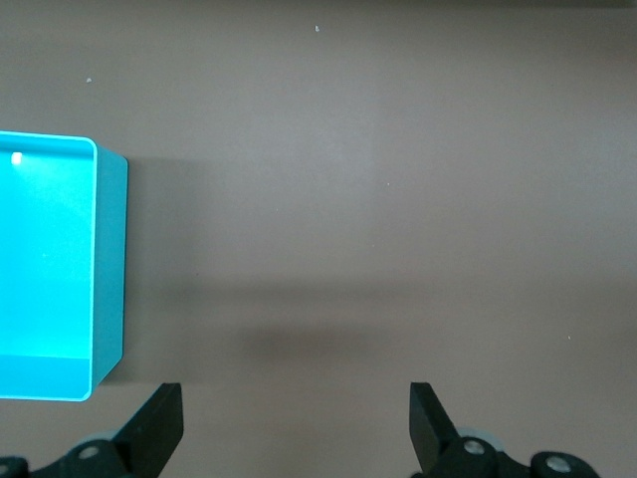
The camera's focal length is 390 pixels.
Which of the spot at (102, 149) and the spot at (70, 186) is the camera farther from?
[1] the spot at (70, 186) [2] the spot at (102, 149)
[1] the spot at (70, 186)

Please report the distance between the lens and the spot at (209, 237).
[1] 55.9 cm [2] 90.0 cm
[1] 55.9 cm

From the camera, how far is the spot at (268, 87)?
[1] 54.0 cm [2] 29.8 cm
[1] 54.0 cm

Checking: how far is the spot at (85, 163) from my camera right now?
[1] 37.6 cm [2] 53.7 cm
[2] 53.7 cm

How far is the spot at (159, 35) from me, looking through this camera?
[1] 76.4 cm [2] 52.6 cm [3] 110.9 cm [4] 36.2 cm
[2] 52.6 cm

